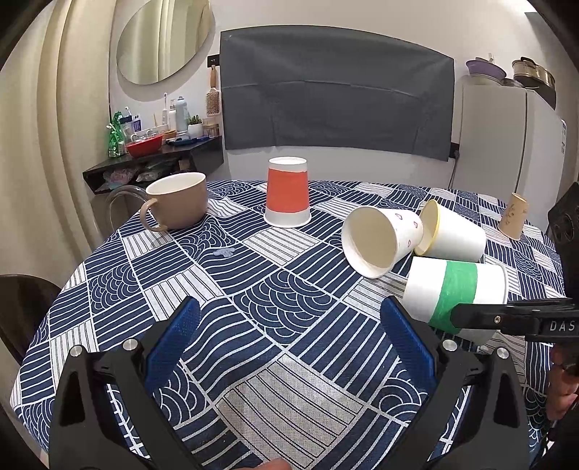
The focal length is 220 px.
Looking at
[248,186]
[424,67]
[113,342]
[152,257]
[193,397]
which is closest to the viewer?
[193,397]

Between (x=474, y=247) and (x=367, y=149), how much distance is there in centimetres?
86.1

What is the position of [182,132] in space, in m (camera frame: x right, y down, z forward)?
(-0.491, -0.477, 0.866)

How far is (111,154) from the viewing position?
0.812 m

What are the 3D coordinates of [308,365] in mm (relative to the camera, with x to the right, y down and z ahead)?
(14, 96, 145)

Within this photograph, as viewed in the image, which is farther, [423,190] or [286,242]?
[423,190]

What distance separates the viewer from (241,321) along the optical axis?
0.588 feet

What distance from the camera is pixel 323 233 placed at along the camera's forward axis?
1.007 feet

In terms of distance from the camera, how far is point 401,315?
0.289 feet

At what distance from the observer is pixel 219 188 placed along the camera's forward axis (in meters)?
0.470

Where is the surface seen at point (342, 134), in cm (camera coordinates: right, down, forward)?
(24.5, -46.2, 91.9)

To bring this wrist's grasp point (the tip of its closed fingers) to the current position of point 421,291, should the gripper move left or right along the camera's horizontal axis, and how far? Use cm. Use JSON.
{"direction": "right", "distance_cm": 10.4}

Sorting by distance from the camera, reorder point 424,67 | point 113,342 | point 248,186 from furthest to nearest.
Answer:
point 424,67, point 248,186, point 113,342

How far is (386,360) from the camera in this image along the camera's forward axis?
0.468 ft

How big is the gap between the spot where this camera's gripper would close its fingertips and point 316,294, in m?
0.086

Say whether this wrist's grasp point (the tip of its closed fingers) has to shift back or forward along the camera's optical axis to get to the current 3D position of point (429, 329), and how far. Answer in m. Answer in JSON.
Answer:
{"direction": "back", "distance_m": 0.056}

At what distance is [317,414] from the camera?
110 mm

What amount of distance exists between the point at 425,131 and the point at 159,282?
1.204m

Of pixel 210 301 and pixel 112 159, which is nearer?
pixel 210 301

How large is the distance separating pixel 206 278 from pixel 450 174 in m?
1.308

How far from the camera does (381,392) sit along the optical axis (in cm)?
12.0

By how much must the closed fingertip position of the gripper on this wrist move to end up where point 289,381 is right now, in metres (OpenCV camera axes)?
(0.001, 0.068, 0.002)

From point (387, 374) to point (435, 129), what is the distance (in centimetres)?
119.0

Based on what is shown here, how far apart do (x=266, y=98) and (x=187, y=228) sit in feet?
2.621

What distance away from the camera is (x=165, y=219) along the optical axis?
0.290 metres

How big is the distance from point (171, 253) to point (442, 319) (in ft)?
1.006
